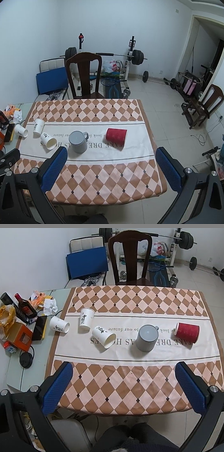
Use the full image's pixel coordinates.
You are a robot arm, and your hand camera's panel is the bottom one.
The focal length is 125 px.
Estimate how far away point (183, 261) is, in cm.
217.5
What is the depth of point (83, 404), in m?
0.404
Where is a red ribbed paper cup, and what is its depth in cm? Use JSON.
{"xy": [187, 333], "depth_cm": 49.8}
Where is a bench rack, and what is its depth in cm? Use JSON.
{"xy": [177, 228], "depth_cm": 139.0}
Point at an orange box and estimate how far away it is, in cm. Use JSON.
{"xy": [20, 337], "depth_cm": 45.6}
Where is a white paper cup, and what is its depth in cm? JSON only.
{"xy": [104, 337], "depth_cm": 49.0}
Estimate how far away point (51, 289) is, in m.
0.957
